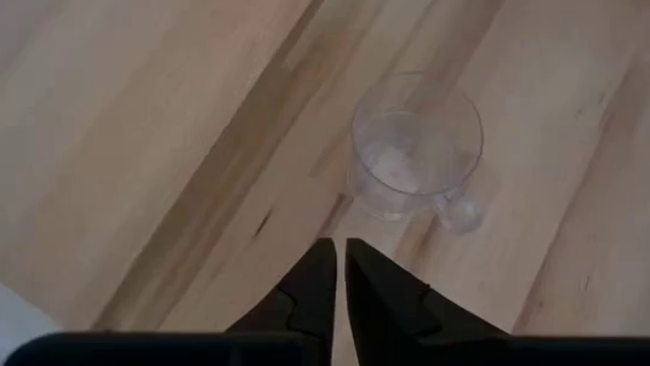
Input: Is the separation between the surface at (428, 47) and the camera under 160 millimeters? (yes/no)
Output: No
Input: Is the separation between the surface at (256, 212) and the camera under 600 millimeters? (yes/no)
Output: Yes
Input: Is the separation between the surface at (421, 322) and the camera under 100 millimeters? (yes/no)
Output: Yes
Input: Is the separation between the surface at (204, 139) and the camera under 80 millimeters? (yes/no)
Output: No
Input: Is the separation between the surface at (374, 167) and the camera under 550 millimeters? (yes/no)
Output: Yes
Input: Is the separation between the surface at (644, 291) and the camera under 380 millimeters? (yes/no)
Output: Yes
